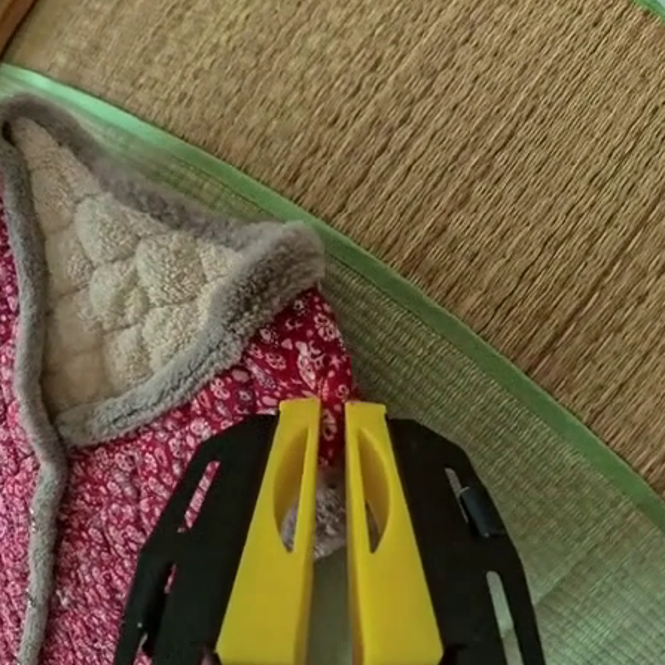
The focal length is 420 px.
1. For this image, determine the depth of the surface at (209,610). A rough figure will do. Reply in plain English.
Its depth is about 6cm.
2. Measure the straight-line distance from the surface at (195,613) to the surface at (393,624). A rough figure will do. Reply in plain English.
My estimate is 3cm.
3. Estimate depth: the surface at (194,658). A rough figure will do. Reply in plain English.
Approximately 5cm.
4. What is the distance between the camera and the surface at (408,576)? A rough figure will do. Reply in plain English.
Looks like 6cm.
